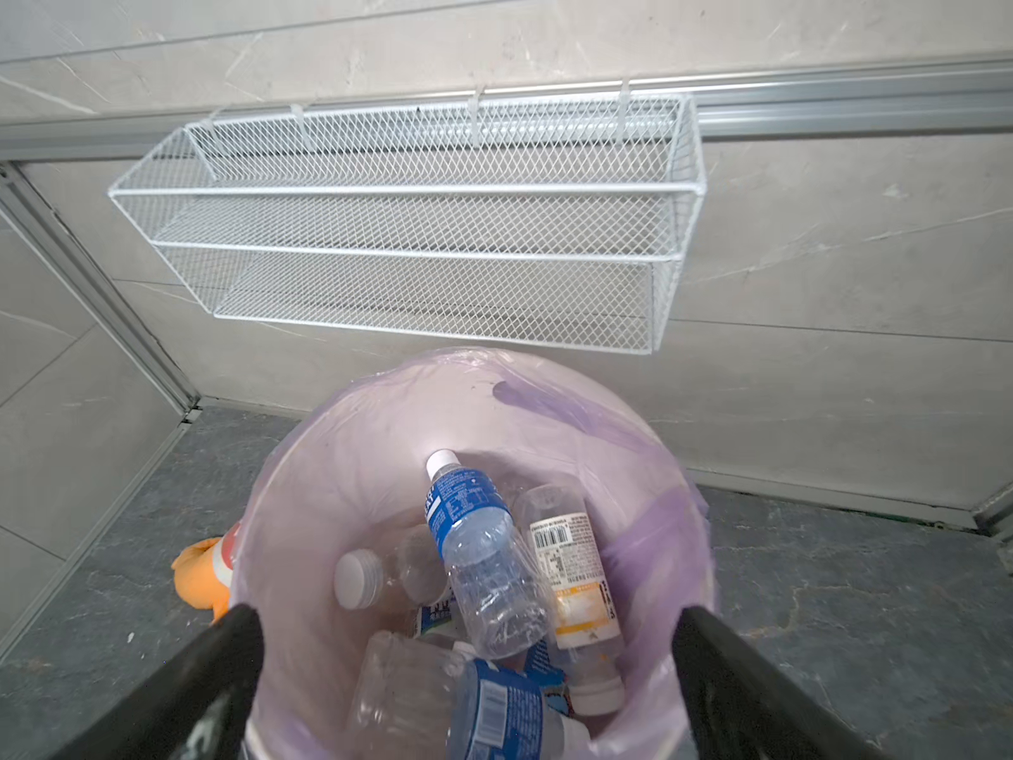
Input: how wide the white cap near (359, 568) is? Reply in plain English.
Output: 3.8 cm, roughly.
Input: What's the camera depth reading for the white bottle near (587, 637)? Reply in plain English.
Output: Approximately 30.3 cm.
